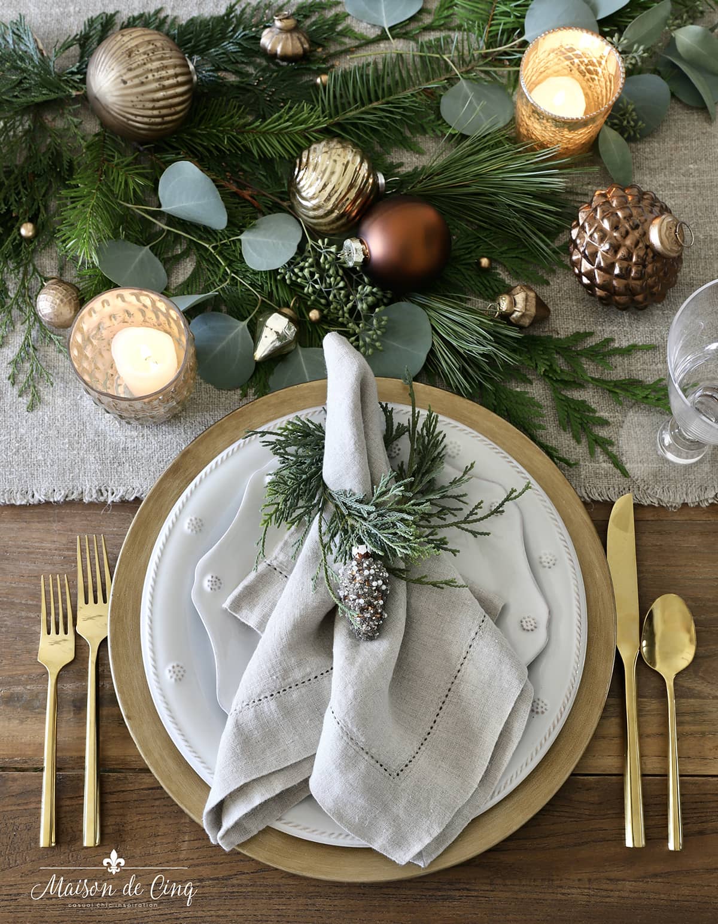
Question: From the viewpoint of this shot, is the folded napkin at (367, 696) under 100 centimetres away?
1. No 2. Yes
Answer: 2.

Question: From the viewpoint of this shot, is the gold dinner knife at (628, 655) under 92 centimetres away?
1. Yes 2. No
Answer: 1.

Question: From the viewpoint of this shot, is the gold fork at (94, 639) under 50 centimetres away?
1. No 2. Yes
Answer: 1.

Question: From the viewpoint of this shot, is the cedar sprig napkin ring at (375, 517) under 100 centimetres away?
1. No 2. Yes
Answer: 2.

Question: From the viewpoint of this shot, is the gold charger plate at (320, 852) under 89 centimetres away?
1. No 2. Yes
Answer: 2.

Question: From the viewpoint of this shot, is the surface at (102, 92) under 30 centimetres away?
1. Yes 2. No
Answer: 2.

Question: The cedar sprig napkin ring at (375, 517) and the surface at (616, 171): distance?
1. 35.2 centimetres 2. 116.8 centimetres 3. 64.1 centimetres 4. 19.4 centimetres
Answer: 1.

